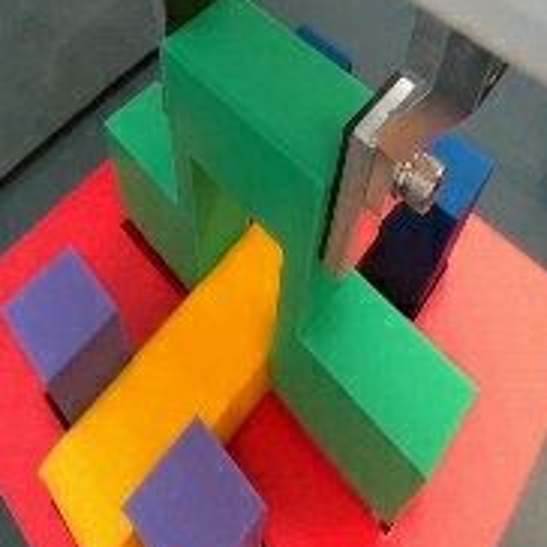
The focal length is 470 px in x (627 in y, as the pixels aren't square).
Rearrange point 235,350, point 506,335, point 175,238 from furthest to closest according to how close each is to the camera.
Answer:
point 506,335, point 175,238, point 235,350

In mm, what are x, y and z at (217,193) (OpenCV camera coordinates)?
(-22, -24, 184)

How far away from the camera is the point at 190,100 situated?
143 mm

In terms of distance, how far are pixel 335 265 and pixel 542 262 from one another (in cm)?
23.4

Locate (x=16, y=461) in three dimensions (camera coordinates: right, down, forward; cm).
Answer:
(-10.7, 5.9, 18.7)

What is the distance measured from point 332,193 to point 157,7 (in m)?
0.07

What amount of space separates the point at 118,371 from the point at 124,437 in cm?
2.2

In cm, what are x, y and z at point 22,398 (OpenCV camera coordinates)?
(-11.0, 4.1, 19.8)

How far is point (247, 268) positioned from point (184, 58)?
0.08m

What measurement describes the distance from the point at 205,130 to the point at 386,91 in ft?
0.18

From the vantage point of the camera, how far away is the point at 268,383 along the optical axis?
201 mm

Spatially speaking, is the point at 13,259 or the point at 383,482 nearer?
the point at 383,482

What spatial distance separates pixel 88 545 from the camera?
15.1 centimetres

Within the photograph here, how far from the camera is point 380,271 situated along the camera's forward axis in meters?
0.23

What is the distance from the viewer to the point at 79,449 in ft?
0.54

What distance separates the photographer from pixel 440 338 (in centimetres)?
22.4

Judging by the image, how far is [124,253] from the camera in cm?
23.3

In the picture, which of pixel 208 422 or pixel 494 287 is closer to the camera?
pixel 208 422

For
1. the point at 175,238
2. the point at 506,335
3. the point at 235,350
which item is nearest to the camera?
the point at 235,350

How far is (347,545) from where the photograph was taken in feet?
0.61

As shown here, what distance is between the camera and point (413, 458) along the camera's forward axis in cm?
15.0

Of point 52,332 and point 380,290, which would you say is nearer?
point 52,332

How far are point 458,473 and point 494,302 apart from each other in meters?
0.07
